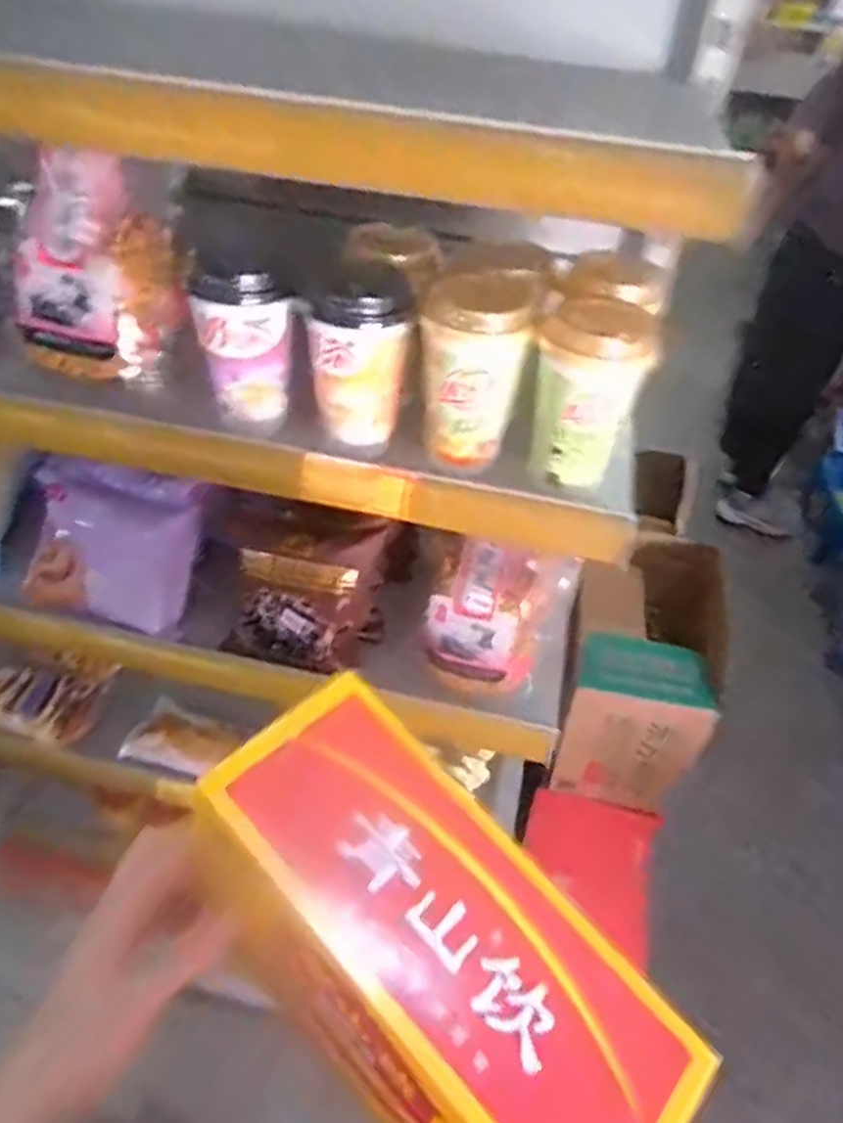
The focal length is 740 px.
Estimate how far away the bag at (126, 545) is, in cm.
81.3
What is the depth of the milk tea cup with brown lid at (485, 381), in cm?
56.5
